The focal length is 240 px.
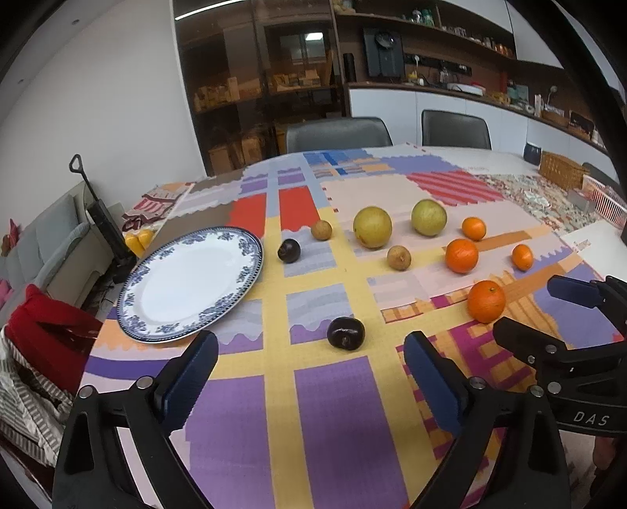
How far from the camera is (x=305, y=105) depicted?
1.182 metres

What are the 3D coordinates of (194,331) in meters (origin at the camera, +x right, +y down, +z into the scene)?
(-0.110, 0.061, 0.203)

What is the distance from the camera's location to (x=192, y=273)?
29.4 centimetres

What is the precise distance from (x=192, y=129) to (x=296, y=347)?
4.341 feet

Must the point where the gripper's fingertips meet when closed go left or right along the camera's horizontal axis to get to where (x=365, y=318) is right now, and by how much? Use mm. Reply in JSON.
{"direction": "right", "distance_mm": 50}

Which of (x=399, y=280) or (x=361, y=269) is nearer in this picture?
(x=399, y=280)

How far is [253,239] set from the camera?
0.317 meters

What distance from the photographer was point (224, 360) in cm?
19.5

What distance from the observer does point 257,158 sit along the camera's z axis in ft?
4.314

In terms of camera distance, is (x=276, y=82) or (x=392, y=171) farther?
(x=276, y=82)

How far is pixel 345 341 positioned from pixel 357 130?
2.489 feet

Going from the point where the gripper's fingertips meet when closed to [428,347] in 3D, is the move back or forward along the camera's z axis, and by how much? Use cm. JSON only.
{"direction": "back", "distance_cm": 4.1}

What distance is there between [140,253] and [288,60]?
1387 millimetres

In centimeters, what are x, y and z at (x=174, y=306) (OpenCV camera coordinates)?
(-16.1, 4.7, 24.8)

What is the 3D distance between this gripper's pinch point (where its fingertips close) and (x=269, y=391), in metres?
0.082

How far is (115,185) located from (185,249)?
1782 mm

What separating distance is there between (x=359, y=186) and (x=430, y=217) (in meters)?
0.206

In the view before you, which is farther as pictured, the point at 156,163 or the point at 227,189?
the point at 156,163

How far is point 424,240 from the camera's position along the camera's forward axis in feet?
0.958

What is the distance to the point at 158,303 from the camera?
25.6 cm

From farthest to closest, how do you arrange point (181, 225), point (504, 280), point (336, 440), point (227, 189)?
point (227, 189) → point (181, 225) → point (504, 280) → point (336, 440)

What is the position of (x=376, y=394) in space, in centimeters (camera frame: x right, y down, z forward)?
(4.9, 9.6, 15.8)

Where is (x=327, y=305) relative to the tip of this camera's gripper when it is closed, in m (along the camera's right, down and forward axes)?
(0.016, 0.003, 0.101)

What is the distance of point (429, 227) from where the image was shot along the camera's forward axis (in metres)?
0.277

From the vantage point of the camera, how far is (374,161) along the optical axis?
0.587 m

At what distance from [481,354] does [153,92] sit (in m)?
1.938

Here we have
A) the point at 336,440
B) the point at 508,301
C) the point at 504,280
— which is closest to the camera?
the point at 336,440
